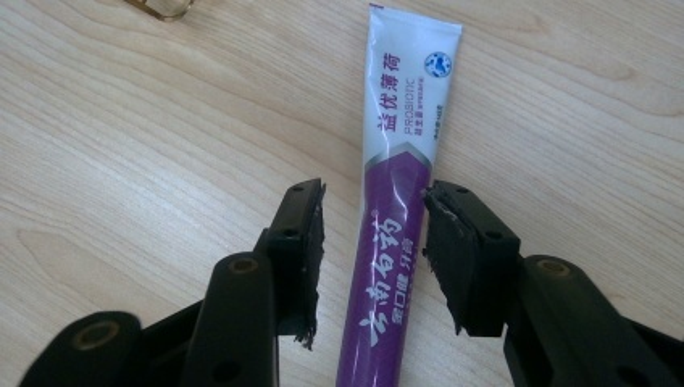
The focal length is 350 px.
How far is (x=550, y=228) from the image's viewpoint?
173mm

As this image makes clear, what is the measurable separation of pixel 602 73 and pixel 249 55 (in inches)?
6.87

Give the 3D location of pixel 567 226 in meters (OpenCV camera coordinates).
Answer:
(0.112, 0.017, 0.172)

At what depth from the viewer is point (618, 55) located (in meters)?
0.17

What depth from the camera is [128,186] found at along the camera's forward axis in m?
0.18

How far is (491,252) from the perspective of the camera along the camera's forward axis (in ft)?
0.24

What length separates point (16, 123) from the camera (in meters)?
0.18

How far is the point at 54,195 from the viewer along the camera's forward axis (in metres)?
0.18

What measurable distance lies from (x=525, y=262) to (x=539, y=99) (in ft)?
0.43

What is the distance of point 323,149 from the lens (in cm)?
17.6

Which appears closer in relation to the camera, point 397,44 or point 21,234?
point 397,44

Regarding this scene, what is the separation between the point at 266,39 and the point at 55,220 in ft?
0.48

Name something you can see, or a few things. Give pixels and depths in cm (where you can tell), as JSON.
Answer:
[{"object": "glass", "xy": [165, 7]}, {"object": "tube", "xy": [400, 162], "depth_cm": 15.2}]

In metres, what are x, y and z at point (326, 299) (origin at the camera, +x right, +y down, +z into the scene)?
(-0.007, 0.054, 0.178)

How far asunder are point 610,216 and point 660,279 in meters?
0.04

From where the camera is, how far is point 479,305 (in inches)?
2.99
